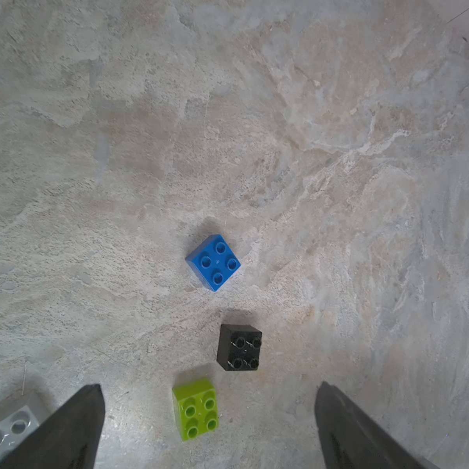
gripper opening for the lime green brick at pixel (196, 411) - 3.3 cm
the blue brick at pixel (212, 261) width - 3.3 cm
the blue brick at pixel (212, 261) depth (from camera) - 20.2 cm
